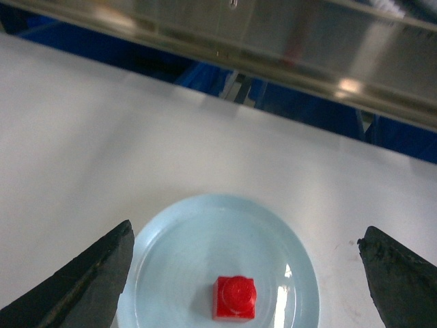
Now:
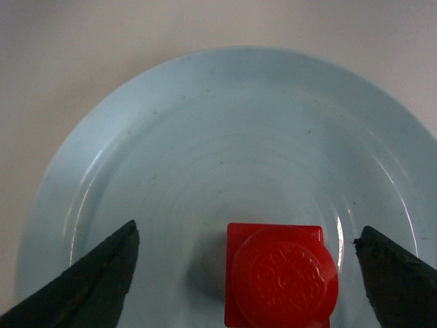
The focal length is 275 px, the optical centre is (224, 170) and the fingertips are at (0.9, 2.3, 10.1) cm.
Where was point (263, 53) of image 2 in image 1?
[232, 197]
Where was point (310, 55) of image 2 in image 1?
[253, 200]
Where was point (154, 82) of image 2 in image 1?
[178, 207]
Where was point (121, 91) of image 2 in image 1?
[163, 211]
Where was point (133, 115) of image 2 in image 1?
[166, 222]
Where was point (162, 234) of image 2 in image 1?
[180, 284]
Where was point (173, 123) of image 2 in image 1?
[186, 227]
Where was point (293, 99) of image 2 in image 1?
[245, 219]
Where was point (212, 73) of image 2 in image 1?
[207, 204]
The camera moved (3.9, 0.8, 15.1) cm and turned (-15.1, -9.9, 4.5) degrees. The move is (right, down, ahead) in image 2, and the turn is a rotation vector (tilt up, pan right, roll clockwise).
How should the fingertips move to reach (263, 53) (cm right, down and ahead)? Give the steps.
In image 1: (232, 197)
Lens distortion: small
With the camera's turn undone = (232, 197) rotated by (15.1, 9.9, -4.5) degrees = (280, 121)
Parallax in y = 121 − 53 = 68 px
Pixels from centre = 121 − 170 = -49 px
Depth = (focal length × move down − pixels from centre × move ahead) / parallax = (275 × 0.8 − (-49) × 15.1) / 68 = (220 − (-739.9)) / 68 = 959.9 / 68 = 14.1 cm
Right of the camera = (x − centre x) × depth / focal length = (263 − 224) × 14.1 / 275 = 2.0 cm
Down from the camera = (y − centre y) × depth / focal length = (53 − 170) × 14.1 / 275 = -6.0 cm
Offset = (right, down, depth) − fingertips = (2.0, -6.0, 14.1) − (0.9, 2.3, 10.1) = (1.1, -8.3, 4.0) cm
If I closed now, would that point be between the fingertips? no
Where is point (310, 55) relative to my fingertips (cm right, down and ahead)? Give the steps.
In image 1: (253, 200)
Lens distortion: small
With the camera's turn undone = (253, 200) rotated by (15.1, 9.9, -4.5) degrees = (303, 122)
Parallax in y = 122 − 55 = 67 px
Pixels from centre = 122 − 170 = -48 px
Depth = (focal length × move down − pixels from centre × move ahead) / parallax = (275 × 0.8 − (-48) × 15.1) / 67 = (220 − (-724.8)) / 67 = 944.8 / 67 = 14.1 cm
Right of the camera = (x − centre x) × depth / focal length = (310 − 224) × 14.1 / 275 = 4.4 cm
Down from the camera = (y − centre y) × depth / focal length = (55 − 170) × 14.1 / 275 = -5.9 cm
Offset = (right, down, depth) − fingertips = (4.4, -5.9, 14.1) − (0.9, 2.3, 10.1) = (3.5, -8.2, 4.0) cm
If I closed now, would that point be between the fingertips? no
